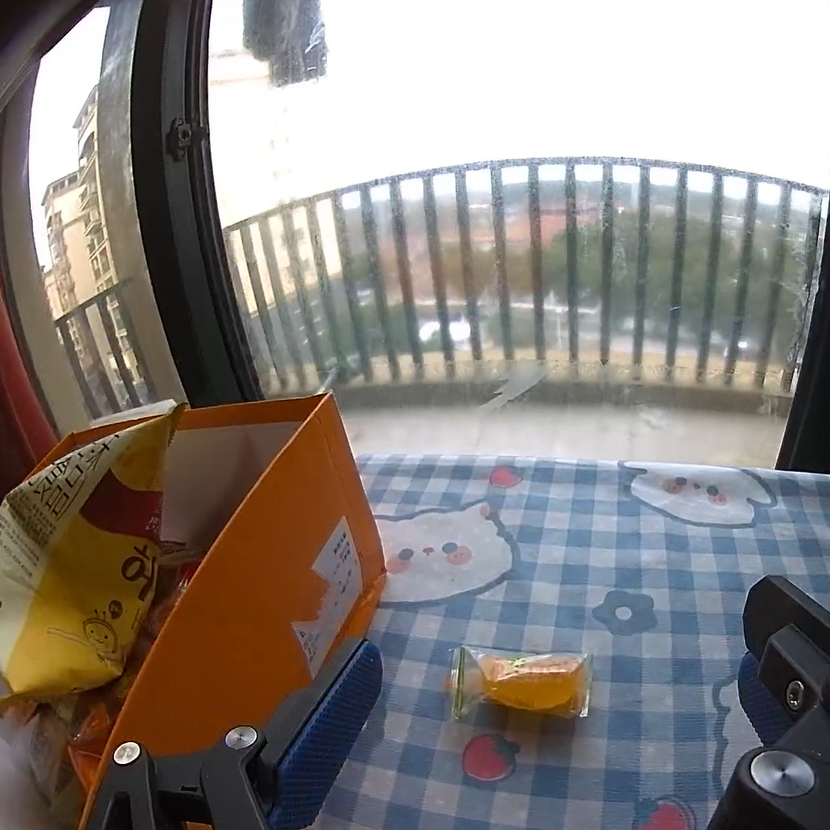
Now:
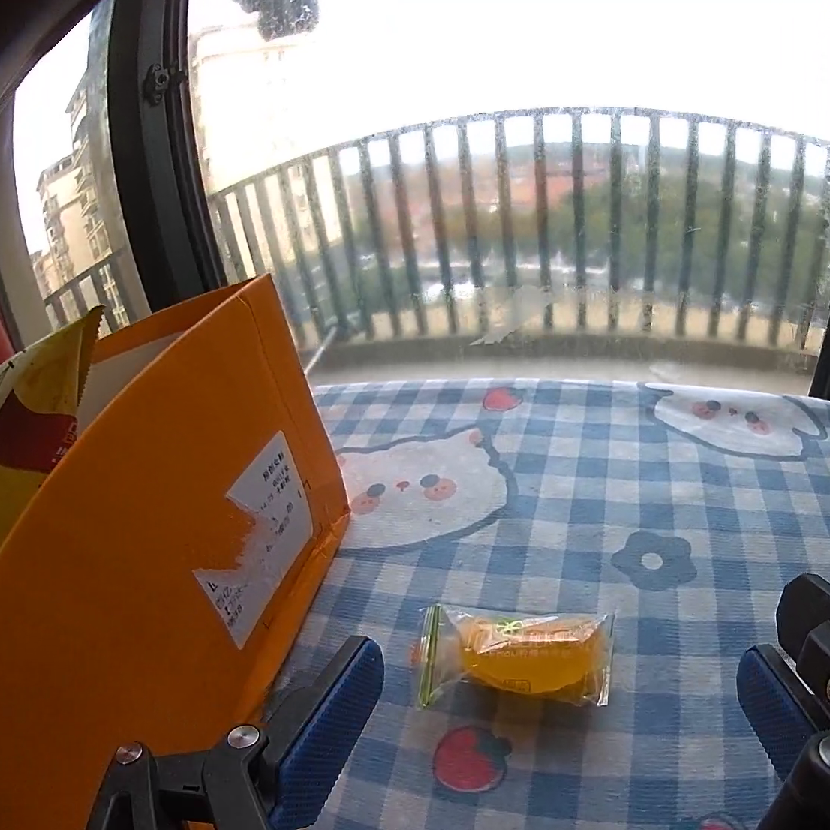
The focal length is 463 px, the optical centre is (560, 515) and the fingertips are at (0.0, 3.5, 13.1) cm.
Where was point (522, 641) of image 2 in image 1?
[527, 672]
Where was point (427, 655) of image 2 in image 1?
[456, 683]
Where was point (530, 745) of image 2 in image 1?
[532, 746]
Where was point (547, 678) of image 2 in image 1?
[545, 698]
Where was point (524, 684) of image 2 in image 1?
[528, 703]
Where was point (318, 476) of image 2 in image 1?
[367, 547]
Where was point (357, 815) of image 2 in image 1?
[405, 800]
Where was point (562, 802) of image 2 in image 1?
[556, 787]
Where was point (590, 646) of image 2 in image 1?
[576, 675]
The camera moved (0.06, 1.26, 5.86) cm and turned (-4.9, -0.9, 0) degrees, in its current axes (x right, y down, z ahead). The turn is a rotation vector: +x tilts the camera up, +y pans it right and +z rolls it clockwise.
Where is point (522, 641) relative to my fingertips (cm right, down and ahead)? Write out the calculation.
In image 1: (527, 672)
Lens distortion: small
Without the rotation = (527, 672) rotated by (4.9, 0.9, 0) degrees = (535, 629)
Disparity in x = 535 - 522 = 13 px
Pixels from centre = 535 - 560 = -25 px
Depth = (focal length * move right - pixels from centre * move ahead) / disparity = (463 * 0.06 - (-25) * 5.86) / 13 = (27.78 - (-146.5)) / 13 = 174.28 / 13 = 13.4 cm
Right of the camera ~ -1.1 cm
Down from the camera ~ 3.8 cm
From the fingertips = (right, down, depth) - fingertips = (-1.1, 3.8, 13.4) - (0.0, 3.5, 13.1) = (-1.1, 0.3, 0.3) cm
Between the fingers? yes
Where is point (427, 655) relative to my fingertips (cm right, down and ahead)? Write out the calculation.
In image 1: (456, 683)
Lens distortion: small
Without the rotation = (456, 683) rotated by (4.9, 0.9, 0) degrees = (466, 639)
Disparity in x = 466 - 427 = 39 px
Pixels from centre = 466 - 560 = -94 px
Depth = (focal length * move right - pixels from centre * move ahead) / disparity = (463 * 0.06 - (-94) * 5.86) / 39 = (27.78 - (-550.84)) / 39 = 578.62 / 39 = 14.8 cm
Right of the camera ~ -4.5 cm
Down from the camera ~ 4.8 cm
From the fingertips = (right, down, depth) - fingertips = (-4.5, 4.8, 14.8) - (0.0, 3.5, 13.1) = (-4.5, 1.3, 1.7) cm
Between the fingers? maybe
